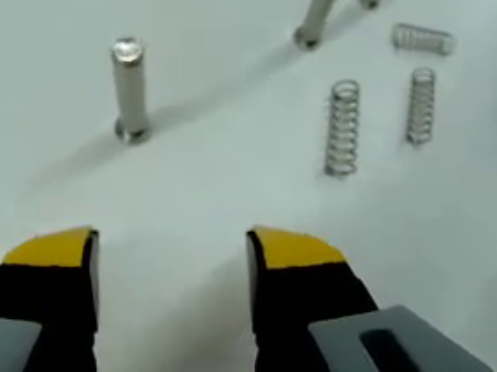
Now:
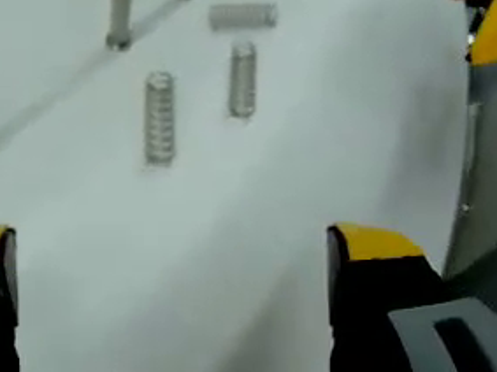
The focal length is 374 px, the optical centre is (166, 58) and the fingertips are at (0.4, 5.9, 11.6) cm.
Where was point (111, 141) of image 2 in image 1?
[290, 143]
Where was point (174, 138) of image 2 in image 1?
[356, 152]
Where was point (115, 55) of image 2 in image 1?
[300, 52]
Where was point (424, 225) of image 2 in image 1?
out of view
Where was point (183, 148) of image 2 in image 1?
[360, 164]
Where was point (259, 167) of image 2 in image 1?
[424, 198]
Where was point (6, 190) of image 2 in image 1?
[174, 174]
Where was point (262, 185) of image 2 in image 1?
[425, 216]
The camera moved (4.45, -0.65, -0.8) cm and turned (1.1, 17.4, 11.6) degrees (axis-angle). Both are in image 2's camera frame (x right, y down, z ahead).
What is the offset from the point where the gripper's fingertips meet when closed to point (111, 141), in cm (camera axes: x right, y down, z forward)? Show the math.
Match in image 1: (290, 143)
Lens distortion: too large to triangulate
Estimated depth ≈ 19.2 cm
Right of the camera ≈ -2.9 cm
Down from the camera ≈ 4.4 cm
From the fingertips = (right, down, depth) − fingertips = (-2.9, 4.4, 19.2) − (0.4, 5.9, 11.6) = (-3.3, -1.5, 7.6) cm
Between the fingers? no
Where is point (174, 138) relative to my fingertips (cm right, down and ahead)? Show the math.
Match in image 1: (356, 152)
Lens distortion: too large to triangulate
Estimated depth ≈ 19.9 cm
Right of the camera ≈ 0.5 cm
Down from the camera ≈ 4.4 cm
From the fingertips = (right, down, depth) − fingertips = (0.5, 4.4, 19.9) − (0.4, 5.9, 11.6) = (0.1, -1.5, 8.3) cm
Between the fingers? no
